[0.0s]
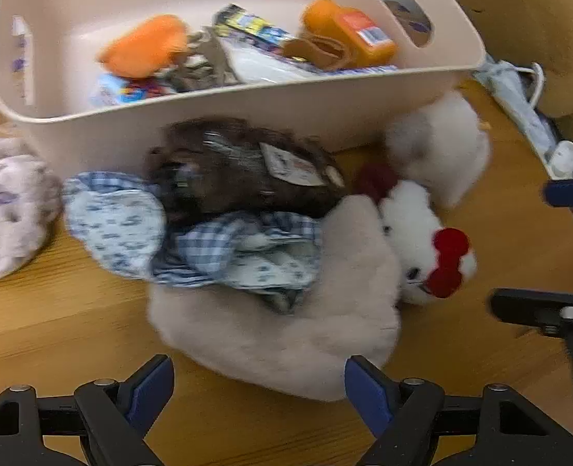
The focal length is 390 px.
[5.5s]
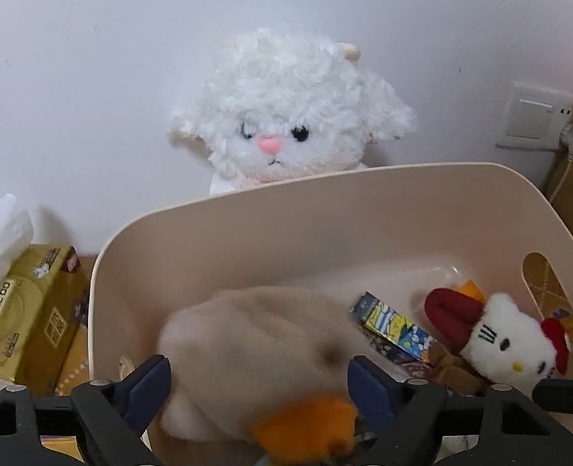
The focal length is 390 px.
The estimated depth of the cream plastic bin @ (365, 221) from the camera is 249 mm.
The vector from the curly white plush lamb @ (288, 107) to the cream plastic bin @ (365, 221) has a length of 88 mm.
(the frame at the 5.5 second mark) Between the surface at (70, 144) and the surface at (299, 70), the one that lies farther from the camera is the surface at (70, 144).
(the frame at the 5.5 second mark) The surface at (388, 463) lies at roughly 61 mm from the camera.
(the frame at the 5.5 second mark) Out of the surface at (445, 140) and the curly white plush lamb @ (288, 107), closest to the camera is the curly white plush lamb @ (288, 107).
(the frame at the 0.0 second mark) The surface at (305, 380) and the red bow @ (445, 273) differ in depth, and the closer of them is the surface at (305, 380).
